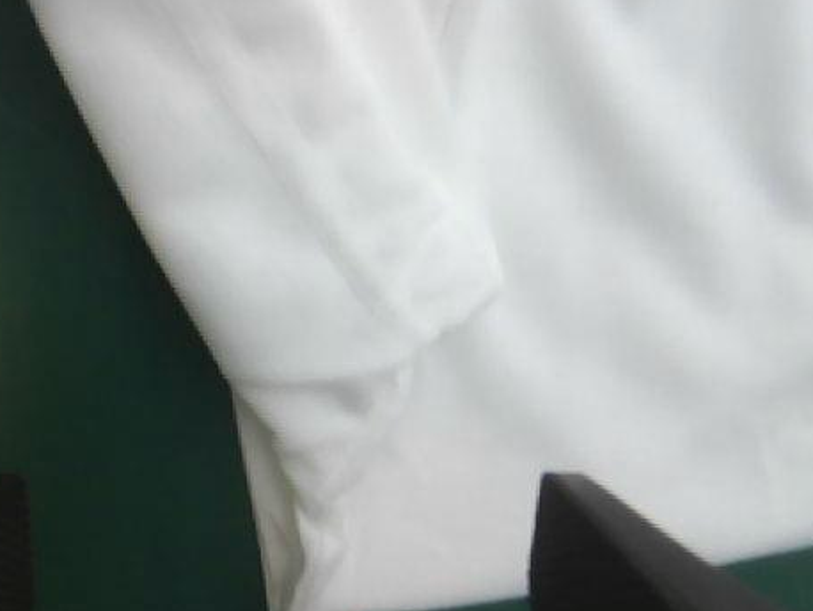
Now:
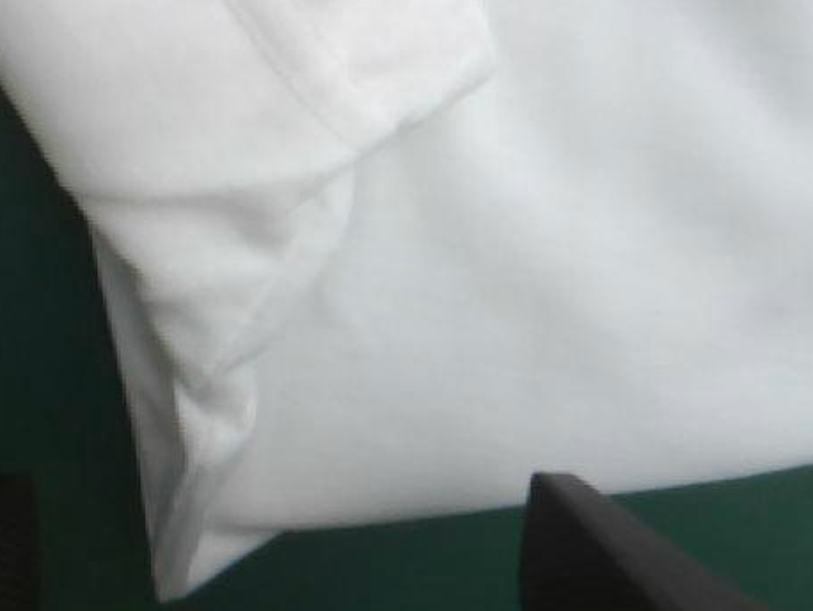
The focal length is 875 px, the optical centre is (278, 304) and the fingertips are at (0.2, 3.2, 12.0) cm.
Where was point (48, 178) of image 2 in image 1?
[220, 370]
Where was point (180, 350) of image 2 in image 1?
[300, 484]
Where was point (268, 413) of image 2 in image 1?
[357, 529]
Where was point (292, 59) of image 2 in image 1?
[373, 295]
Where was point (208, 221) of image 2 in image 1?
[320, 397]
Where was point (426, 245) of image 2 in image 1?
[465, 409]
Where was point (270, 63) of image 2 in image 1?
[359, 297]
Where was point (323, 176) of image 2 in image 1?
[394, 367]
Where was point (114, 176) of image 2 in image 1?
[260, 370]
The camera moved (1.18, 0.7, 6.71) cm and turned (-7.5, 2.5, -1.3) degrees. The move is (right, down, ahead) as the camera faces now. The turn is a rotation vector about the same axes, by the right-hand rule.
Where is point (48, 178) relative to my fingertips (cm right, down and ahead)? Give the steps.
Same point in image 1: (220, 370)
Lens distortion: small
Without the rotation = (220, 370) rotated by (7.5, -2.5, 1.3) degrees = (181, 254)
Shift in x = 181 - 48 = 133 px
Pixels from centre = 181 - 278 = -97 px
Depth = (focal length * move right - pixels from centre * move ahead) / shift = (875 * 1.18 - (-97) * 6.71) / 133 = (1032.5 - (-650.87)) / 133 = 1683.37 / 133 = 12.7 cm
Right of the camera = (x - centre x) * depth / focal length = (48 - 278) * 12.7 / 875 = -3.3 cm
Down from the camera = (y - centre y) * depth / focal length = (178 - 304) * 12.7 / 875 = -1.8 cm
From the fingertips = (right, down, depth) - fingertips = (-3.3, -1.8, 12.7) - (0.2, 3.2, 12.0) = (-3.5, -5.0, 0.7) cm
Would closing now pinch that exact spot? no
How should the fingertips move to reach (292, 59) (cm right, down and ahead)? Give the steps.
Same point in image 1: (373, 295)
Lens distortion: small
Without the rotation = (373, 295) rotated by (7.5, -2.5, 1.3) degrees = (337, 182)
Shift in y = 182 - 59 = 123 px
Pixels from centre = 182 - 304 = -122 px
Depth = (focal length * move down - pixels from centre * move ahead) / shift = (875 * 0.7 - (-122) * 6.71) / 123 = (612.5 - (-818.62)) / 123 = 1431.12 / 123 = 11.6 cm
Right of the camera = (x - centre x) * depth / focal length = (292 - 278) * 11.6 / 875 = 0.2 cm
Down from the camera = (y - centre y) * depth / focal length = (59 - 304) * 11.6 / 875 = -3.2 cm
From the fingertips = (right, down, depth) - fingertips = (0.2, -3.2, 11.6) - (0.2, 3.2, 12.0) = (0.0, -6.4, -0.4) cm
Would closing now pinch that exact spot? no
